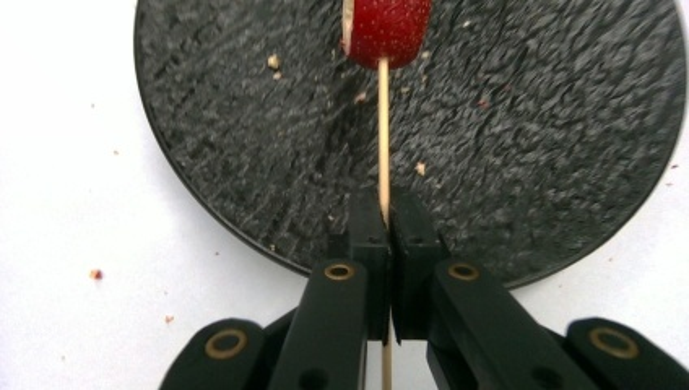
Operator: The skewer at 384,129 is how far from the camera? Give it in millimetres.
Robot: About 94 mm.
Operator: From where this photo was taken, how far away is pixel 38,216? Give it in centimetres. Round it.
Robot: About 13 cm.
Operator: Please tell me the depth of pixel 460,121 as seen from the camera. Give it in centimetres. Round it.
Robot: About 14 cm.
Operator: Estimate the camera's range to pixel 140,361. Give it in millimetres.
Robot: About 123 mm.
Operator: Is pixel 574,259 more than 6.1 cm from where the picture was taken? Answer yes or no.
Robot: Yes.
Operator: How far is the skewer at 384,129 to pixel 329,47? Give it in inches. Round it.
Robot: About 3 in.
